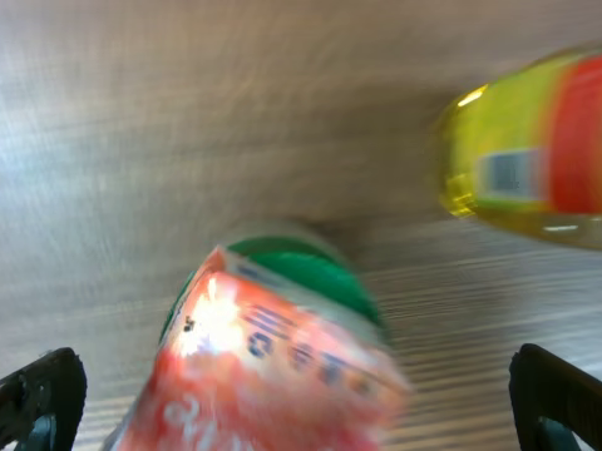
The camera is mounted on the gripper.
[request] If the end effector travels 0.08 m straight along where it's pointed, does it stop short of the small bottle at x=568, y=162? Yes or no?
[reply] no
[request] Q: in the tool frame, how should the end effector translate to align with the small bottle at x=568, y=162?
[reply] 0.072 m to the right / 0.041 m up
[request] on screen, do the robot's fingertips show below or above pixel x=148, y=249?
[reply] below
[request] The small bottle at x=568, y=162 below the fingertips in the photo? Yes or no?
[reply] no
